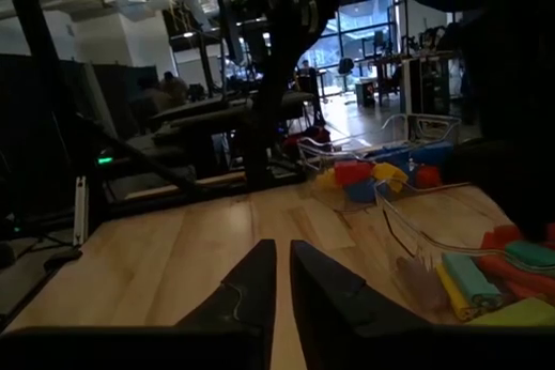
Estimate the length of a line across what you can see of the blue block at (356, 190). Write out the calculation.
Real size ≈ 4.6 cm
Endpoints: (345, 190), (373, 190)
Size in pixels = 373 − 345 = 28 px
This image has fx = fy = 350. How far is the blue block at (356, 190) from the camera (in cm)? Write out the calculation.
Depth = focal length × real size / size in pixels = 350 × 4.6 / 28 = 57.5 cm
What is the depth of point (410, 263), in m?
0.393
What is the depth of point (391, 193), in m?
0.595
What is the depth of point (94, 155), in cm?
72.6
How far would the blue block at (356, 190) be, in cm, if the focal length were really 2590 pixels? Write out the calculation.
Depth = focal length × real size / size in pixels = 2590 × 4.6 / 28 = 425.5 cm
